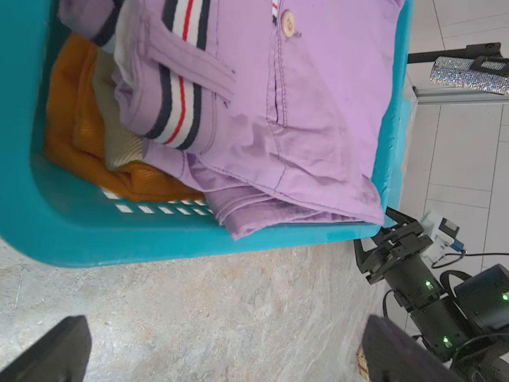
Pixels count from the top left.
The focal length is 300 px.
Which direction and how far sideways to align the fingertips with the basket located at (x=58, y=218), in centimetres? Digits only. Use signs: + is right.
-5.1
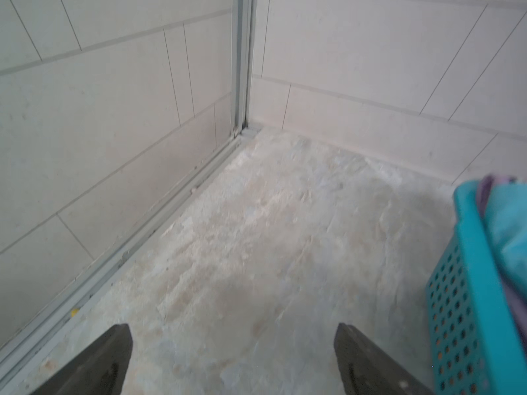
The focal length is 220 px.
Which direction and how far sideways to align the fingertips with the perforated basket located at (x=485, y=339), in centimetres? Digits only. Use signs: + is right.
13.0
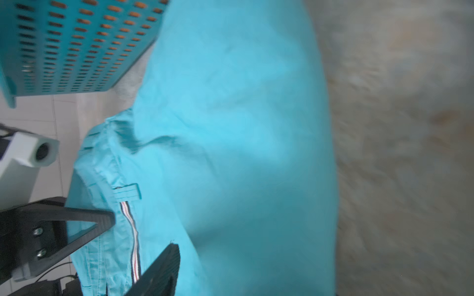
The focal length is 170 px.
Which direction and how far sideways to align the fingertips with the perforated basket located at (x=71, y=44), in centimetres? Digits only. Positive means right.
-14.3
